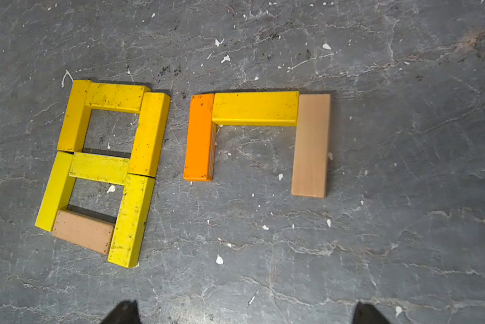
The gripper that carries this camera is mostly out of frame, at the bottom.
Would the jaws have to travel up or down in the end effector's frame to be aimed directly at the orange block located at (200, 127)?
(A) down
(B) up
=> (A)
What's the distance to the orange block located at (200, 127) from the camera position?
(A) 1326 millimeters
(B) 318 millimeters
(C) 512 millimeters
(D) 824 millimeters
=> (B)
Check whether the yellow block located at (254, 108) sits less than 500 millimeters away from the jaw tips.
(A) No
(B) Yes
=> (B)
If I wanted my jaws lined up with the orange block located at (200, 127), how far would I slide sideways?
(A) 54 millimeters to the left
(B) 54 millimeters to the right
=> (A)
